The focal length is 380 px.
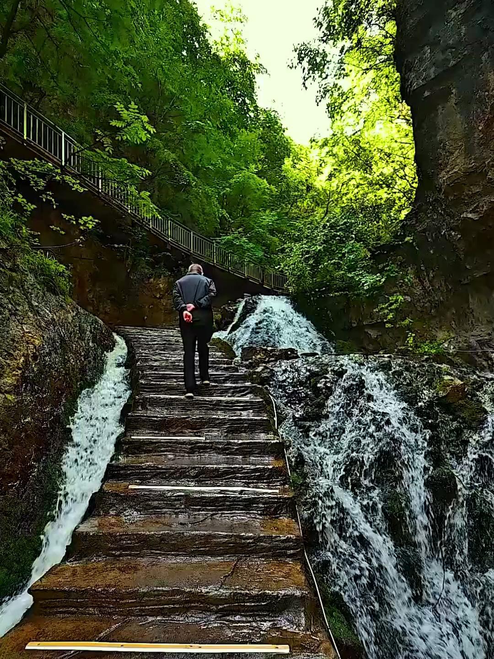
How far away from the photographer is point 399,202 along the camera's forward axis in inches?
507

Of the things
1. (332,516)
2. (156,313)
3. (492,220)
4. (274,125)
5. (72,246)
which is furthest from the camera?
(274,125)

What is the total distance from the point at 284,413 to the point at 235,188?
13.8 m

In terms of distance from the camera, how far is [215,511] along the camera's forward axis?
3.07m

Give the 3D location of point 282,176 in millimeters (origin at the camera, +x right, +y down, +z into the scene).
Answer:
(1964, -8476, 20812)

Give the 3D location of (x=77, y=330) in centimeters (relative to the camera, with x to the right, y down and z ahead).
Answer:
(-257, 1, 571)

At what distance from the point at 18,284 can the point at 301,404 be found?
13.9ft

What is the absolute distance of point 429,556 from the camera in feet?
12.9

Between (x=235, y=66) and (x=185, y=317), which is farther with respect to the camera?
(x=235, y=66)

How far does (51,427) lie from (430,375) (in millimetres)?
5336

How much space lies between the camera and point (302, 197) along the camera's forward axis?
1847 cm

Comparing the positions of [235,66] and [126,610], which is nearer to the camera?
[126,610]

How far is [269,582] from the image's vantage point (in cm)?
234

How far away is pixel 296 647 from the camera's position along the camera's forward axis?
195 centimetres

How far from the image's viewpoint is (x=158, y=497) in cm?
315

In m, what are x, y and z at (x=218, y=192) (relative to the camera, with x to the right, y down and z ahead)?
(-1.25, -5.97, 16.44)

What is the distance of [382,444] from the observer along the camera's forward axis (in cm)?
483

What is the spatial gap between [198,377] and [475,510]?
3.86 m

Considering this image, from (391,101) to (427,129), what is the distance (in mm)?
5912

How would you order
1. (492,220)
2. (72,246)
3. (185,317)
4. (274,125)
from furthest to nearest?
(274,125), (72,246), (492,220), (185,317)

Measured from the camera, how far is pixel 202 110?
13.7 m

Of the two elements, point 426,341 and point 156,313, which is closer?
point 426,341

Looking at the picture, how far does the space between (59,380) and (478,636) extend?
5054mm
